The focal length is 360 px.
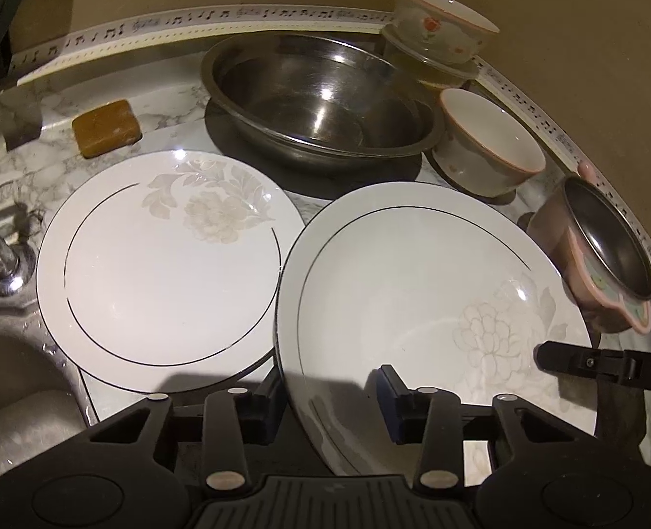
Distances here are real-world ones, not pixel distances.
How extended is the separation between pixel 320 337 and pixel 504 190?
0.742ft

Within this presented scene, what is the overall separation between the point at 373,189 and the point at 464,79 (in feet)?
0.744

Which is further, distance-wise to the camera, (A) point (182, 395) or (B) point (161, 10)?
(B) point (161, 10)

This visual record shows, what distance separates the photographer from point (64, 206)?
0.575ft

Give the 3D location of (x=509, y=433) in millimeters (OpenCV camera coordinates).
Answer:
(42, 38, 69)

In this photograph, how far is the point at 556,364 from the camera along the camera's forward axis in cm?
17.3

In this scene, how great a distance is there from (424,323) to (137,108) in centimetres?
27.2

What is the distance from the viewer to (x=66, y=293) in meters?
0.155

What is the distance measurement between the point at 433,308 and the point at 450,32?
0.825ft

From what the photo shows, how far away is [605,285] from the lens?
19.1 centimetres

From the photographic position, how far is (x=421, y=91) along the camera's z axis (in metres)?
0.283

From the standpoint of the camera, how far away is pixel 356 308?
0.176m

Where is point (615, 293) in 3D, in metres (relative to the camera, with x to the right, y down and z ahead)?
(0.198, 0.017, 0.191)

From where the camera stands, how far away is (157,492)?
0.051m

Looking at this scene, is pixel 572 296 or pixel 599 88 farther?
pixel 599 88

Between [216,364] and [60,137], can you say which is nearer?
[216,364]

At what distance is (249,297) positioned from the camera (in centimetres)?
19.4

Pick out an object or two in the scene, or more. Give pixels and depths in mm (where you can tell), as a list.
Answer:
- big plate [435, 293]: 195 mm
- sink [6, 415]
